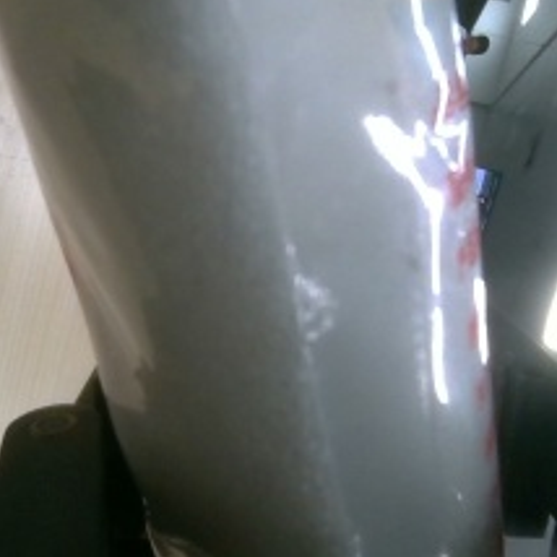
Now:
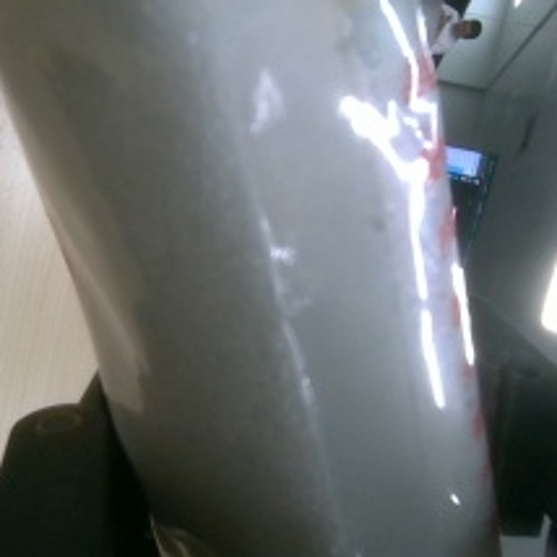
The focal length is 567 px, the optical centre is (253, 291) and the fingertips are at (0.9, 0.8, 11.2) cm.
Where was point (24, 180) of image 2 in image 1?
[35, 207]
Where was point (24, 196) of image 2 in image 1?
[34, 224]
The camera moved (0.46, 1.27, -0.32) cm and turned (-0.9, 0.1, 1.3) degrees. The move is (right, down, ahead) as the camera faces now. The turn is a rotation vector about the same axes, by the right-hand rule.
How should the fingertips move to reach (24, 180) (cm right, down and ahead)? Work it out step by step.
Same point in image 1: (35, 207)
Lens distortion: small
With the camera's turn undone = (35, 207) rotated by (0.9, -0.1, -1.3) degrees = (31, 203)
Disparity in y = 203 − 180 = 23 px
Pixels from centre = 203 − 291 = -88 px
Depth = (focal length × move down − pixels from centre × move ahead) / disparity = (567 × 1.27 − (-88) × (-0.32)) / 23 = (720.09 − 28.16) / 23 = 691.93 / 23 = 30.1 cm
Right of the camera = (x − centre x) × depth / focal length = (24 − 253) × 30.1 / 567 = -12.2 cm
Down from the camera = (y − centre y) × depth / focal length = (180 − 291) × 30.1 / 567 = -5.9 cm
From the fingertips = (right, down, depth) − fingertips = (-12.2, -5.9, 30.1) − (0.9, 0.8, 11.2) = (-13.1, -6.7, 18.9) cm
Between the fingers? no
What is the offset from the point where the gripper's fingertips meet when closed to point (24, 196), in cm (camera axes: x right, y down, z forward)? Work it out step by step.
Same point in image 1: (34, 224)
Lens distortion: small
With the camera's turn undone = (34, 224) rotated by (0.9, -0.1, -1.3) degrees = (31, 220)
Disparity in y = 220 − 196 = 24 px
Pixels from centre = 220 − 291 = -71 px
Depth = (focal length × move down − pixels from centre × move ahead) / disparity = (567 × 1.27 − (-71) × (-0.32)) / 24 = (720.09 − 22.72) / 24 = 697.37 / 24 = 29.1 cm
Right of the camera = (x − centre x) × depth / focal length = (24 − 253) × 29.1 / 567 = -11.8 cm
Down from the camera = (y − centre y) × depth / focal length = (196 − 291) × 29.1 / 567 = -4.9 cm
From the fingertips = (right, down, depth) − fingertips = (-11.8, -4.9, 29.1) − (0.9, 0.8, 11.2) = (-12.7, -5.7, 17.9) cm
Between the fingers? no
